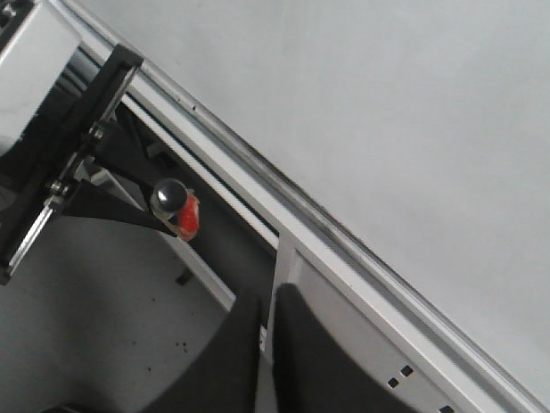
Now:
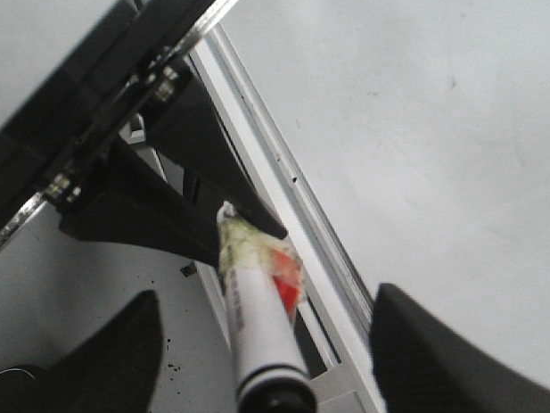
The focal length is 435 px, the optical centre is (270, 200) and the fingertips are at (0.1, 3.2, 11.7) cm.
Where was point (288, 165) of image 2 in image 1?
[186, 99]
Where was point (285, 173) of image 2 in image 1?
[186, 107]
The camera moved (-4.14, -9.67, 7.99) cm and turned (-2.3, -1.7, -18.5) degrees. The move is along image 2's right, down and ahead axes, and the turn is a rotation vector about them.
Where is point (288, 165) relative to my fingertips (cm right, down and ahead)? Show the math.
In image 1: (186, 99)
Lens distortion: small
Without the rotation = (186, 99) rotated by (2.3, 1.7, 18.5) degrees = (238, 62)
Shift in y = 62 − 165 = -103 px
Pixels from centre = 62 − 200 = -138 px
Depth = (focal length × move down − pixels from centre × move ahead) ÷ shift = (435 × (-9.67) − (-138) × 7.99) ÷ (-103) = (-4206.45 − (-1102.62)) ÷ (-103) = -3103.83 ÷ (-103) = 30.1 cm
Right of the camera = (x − centre x) × depth ÷ focal length = (288 − 270) × 30.1 ÷ 435 = 1.2 cm
Down from the camera = (y − centre y) × depth ÷ focal length = (165 − 200) × 30.1 ÷ 435 = -2.4 cm
Offset = (right, down, depth) − fingertips = (1.2, -2.4, 30.1) − (0.1, 3.2, 11.7) = (1.1, -5.6, 18.4) cm
Between the fingers? no
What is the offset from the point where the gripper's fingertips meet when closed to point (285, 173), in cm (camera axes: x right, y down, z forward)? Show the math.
In image 1: (186, 107)
Lens distortion: small
Without the rotation = (186, 107) rotated by (2.3, 1.7, 18.5) degrees = (235, 69)
Shift in y = 69 − 173 = -104 px
Pixels from centre = 69 − 200 = -131 px
Depth = (focal length × move down − pixels from centre × move ahead) ÷ shift = (435 × (-9.67) − (-131) × 7.99) ÷ (-104) = (-4206.45 − (-1046.69)) ÷ (-104) = -3159.76 ÷ (-104) = 30.4 cm
Right of the camera = (x − centre x) × depth ÷ focal length = (285 − 270) × 30.4 ÷ 435 = 1.0 cm
Down from the camera = (y − centre y) × depth ÷ focal length = (173 − 200) × 30.4 ÷ 435 = -1.9 cm
Offset = (right, down, depth) − fingertips = (1.0, -1.9, 30.4) − (0.1, 3.2, 11.7) = (0.9, -5.1, 18.7) cm
Between the fingers? no
